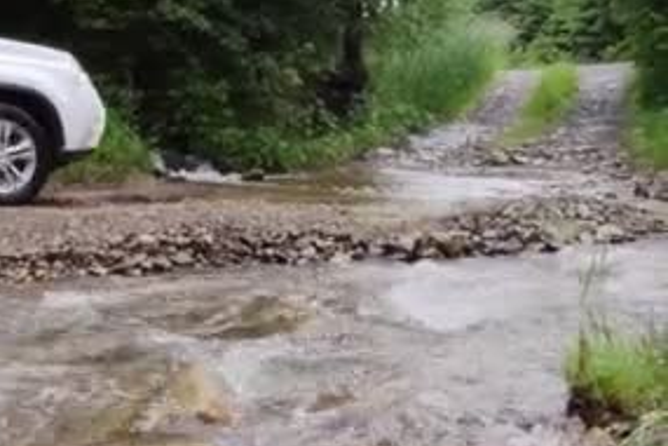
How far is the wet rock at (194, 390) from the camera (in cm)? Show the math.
Endpoints: (163, 396), (231, 396)
Actual size ≈ 21.8 cm
Size in pixels = 231 - 163 = 68 px
Focal length ≈ 1100 px
Distance from the camera = focal length · actual size / size in pixels = 1100 · 21.8 / 68 = 352.6 cm
